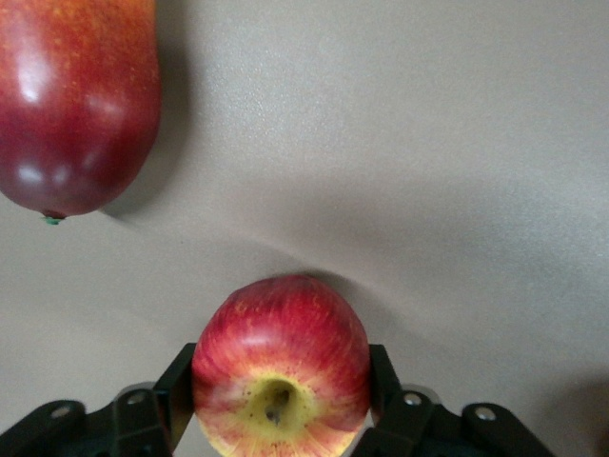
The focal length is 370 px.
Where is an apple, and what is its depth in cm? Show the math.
Pixel: (282, 356)
Endpoints: (192, 366), (369, 366)
Size in pixels = 369 - 192 = 177 px
Real size: about 6.3 cm
Distance from the camera = focal length * real size / size in pixels = 370 * 6.3 / 177 = 13.2 cm
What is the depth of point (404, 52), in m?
0.154
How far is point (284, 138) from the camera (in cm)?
16.7
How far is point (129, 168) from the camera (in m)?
0.143
